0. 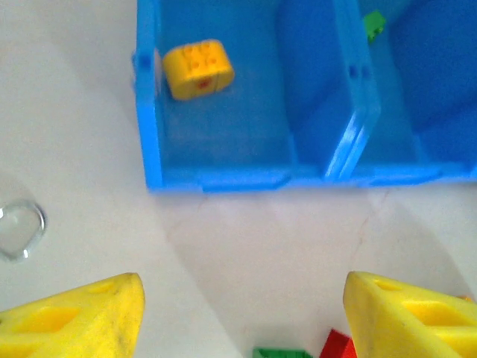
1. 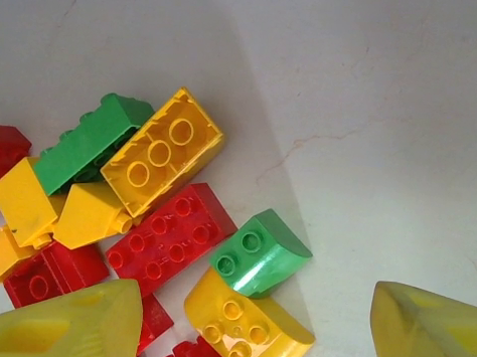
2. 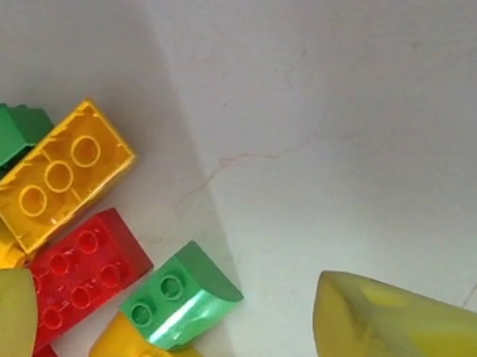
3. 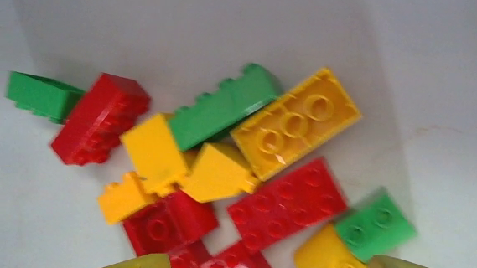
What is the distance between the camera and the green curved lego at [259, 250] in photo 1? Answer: 0.172 m.
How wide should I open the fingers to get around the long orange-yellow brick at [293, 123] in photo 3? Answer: 0.033 m.
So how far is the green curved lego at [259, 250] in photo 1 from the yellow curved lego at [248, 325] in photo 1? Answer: 0.039 m.
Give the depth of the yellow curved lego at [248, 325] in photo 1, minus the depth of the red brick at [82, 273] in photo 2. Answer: -0.036 m.
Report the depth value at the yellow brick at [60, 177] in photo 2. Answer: 0.222 m.
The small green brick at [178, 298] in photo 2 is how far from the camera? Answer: 0.196 m.
